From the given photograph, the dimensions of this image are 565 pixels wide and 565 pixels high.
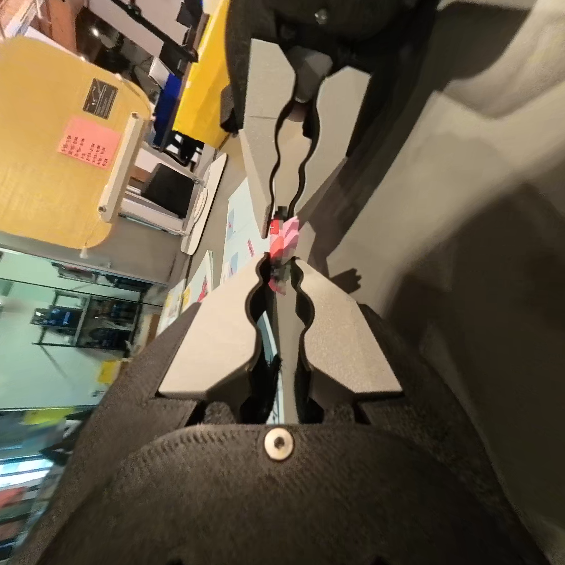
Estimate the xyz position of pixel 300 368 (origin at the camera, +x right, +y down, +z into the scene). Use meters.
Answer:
(0.013, 0.062, 0.170)

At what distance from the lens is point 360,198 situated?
6.71 inches

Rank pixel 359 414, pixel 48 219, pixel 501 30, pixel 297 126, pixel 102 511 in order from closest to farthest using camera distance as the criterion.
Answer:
1. pixel 102 511
2. pixel 359 414
3. pixel 501 30
4. pixel 297 126
5. pixel 48 219

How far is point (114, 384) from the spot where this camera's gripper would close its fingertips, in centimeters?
10.8

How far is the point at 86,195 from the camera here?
425mm

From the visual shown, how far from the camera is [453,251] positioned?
0.373 ft

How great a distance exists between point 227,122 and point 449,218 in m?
0.431

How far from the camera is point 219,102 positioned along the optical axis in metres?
0.458

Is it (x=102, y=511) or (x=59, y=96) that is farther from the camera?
(x=59, y=96)

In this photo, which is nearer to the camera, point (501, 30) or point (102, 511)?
point (102, 511)

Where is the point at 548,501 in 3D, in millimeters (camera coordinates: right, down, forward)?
(83, 68, 74)

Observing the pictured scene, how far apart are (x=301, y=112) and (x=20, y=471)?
21.835ft

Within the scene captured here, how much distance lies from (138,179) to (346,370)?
129.21 inches

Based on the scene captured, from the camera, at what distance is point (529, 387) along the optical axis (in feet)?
0.273

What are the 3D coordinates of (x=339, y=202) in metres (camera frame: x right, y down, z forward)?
(0.045, -0.062, 0.186)

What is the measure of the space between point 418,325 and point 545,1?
6.43 inches

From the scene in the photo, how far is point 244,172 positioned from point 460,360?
1.250 ft

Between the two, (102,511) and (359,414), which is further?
(359,414)

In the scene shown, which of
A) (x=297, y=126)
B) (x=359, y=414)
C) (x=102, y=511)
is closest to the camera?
(x=102, y=511)

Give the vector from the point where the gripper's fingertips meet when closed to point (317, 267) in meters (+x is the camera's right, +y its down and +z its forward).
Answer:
(0.027, 0.003, 0.035)

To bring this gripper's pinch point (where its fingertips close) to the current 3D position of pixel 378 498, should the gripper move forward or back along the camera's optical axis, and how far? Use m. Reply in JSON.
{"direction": "back", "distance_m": 0.109}

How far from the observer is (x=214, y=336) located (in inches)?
3.17

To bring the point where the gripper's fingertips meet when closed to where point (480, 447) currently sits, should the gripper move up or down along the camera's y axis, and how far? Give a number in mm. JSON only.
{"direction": "down", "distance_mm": 52}

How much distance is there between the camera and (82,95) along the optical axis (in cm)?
43.4

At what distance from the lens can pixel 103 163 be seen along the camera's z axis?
1.433ft

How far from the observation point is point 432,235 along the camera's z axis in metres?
0.123

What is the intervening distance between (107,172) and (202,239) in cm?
20.5
